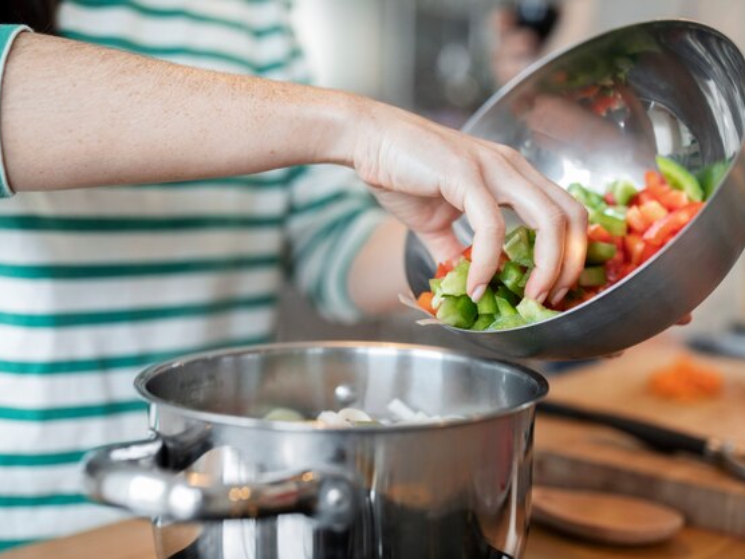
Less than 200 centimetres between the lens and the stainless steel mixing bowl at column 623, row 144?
Yep.
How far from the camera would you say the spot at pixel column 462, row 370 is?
Roughly 80.6 centimetres.
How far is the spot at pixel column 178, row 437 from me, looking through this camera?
The camera is 69.3 centimetres from the spot at pixel column 178, row 437.
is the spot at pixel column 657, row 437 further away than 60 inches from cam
Nope.
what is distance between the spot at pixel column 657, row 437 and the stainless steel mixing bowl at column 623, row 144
About 24.6 centimetres, straight-line.
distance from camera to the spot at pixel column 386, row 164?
It's about 78.2 centimetres away.
